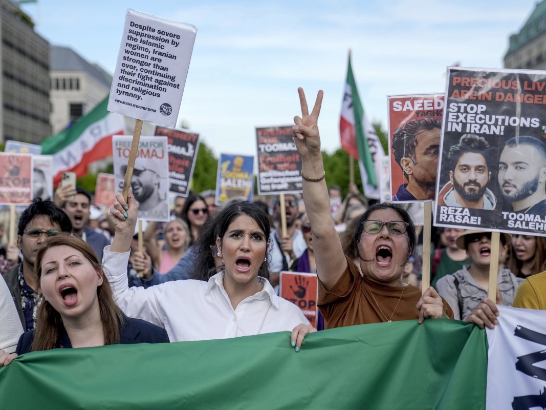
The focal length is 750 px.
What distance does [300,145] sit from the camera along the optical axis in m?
3.35

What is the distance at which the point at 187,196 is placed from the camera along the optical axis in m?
8.52

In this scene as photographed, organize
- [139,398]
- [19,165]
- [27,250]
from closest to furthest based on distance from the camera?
1. [139,398]
2. [27,250]
3. [19,165]

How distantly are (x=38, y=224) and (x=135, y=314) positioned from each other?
1.61m

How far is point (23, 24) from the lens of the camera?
74515 mm

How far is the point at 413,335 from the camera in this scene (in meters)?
3.46

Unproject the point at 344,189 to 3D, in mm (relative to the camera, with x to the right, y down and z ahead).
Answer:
(5703, -1242, 59420)

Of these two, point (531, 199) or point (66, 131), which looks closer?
point (531, 199)

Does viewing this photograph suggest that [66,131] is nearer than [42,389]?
No

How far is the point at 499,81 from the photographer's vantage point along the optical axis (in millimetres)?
3590

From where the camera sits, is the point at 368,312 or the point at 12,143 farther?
the point at 12,143

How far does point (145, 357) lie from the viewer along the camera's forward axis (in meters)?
3.38

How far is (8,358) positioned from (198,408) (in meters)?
0.87

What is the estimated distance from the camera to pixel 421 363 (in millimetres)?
3416

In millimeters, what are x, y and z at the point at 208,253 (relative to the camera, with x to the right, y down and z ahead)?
(-428, 322, 4923)

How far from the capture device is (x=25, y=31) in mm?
75077

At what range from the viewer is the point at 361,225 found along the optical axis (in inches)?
155

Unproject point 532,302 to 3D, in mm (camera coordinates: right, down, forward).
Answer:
(1175, 438, 3371)

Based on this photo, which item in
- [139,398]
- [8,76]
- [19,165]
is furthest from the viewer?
[8,76]

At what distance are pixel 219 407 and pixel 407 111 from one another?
1.81 meters

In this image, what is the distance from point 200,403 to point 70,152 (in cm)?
800

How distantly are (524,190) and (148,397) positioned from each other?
6.58ft

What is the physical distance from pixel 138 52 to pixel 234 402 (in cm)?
189
